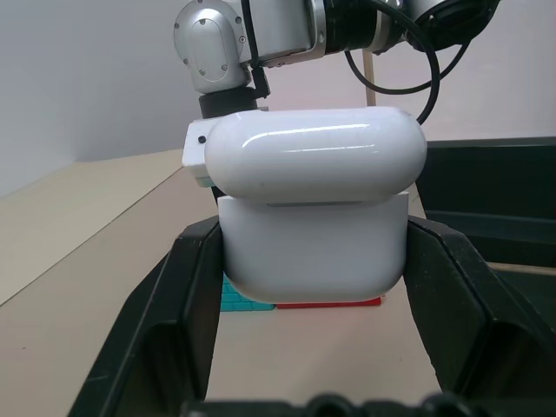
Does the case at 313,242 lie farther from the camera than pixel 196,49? no
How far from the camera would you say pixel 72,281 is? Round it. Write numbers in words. thirty-three centimetres
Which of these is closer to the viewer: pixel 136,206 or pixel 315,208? pixel 315,208
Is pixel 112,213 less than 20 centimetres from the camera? no
